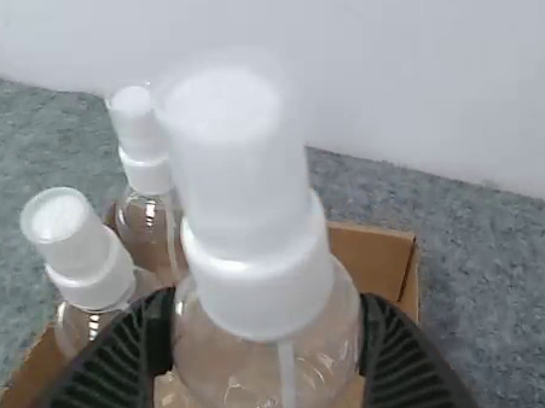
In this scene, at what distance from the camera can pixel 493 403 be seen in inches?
10.36

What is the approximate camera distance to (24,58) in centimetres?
43.9

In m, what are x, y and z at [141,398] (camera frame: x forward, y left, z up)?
(0.093, 0.022, -0.033)

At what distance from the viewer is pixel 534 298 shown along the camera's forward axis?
30.3 centimetres

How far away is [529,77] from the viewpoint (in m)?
0.312

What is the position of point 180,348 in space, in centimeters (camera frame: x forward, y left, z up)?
(11.4, 1.9, -3.0)

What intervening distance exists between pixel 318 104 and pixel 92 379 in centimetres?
30.3

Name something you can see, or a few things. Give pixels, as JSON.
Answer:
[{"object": "held bottle", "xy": [260, 342]}]

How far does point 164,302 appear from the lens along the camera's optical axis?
11.5cm

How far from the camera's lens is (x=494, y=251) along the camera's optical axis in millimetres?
327

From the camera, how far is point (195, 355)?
0.369 feet

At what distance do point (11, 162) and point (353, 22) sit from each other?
0.251 m

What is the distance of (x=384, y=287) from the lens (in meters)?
0.292

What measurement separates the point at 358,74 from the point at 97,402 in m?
0.295

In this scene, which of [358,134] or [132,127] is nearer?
[132,127]

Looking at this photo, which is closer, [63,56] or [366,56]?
[366,56]

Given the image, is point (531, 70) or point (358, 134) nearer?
point (531, 70)

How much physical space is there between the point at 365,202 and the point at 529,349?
0.128 metres
